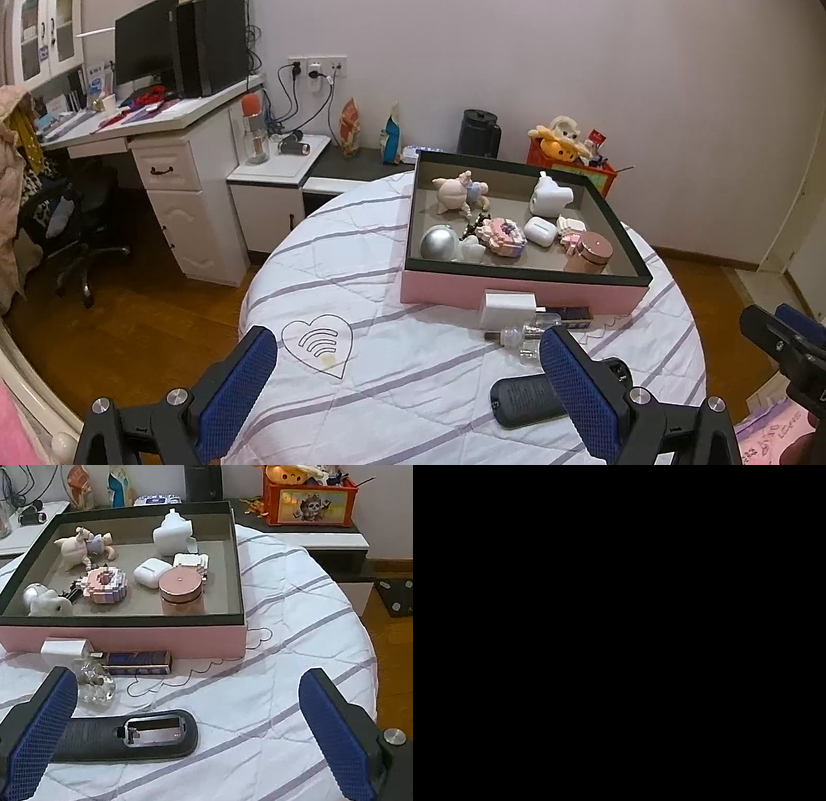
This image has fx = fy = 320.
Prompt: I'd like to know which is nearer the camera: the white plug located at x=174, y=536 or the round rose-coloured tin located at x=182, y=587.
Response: That would be the round rose-coloured tin.

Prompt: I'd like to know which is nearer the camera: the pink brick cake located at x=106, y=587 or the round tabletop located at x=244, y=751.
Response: That would be the round tabletop.

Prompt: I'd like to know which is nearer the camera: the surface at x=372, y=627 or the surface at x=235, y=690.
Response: That would be the surface at x=235, y=690.

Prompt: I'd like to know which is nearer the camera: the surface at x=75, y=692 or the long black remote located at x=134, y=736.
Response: That would be the surface at x=75, y=692.

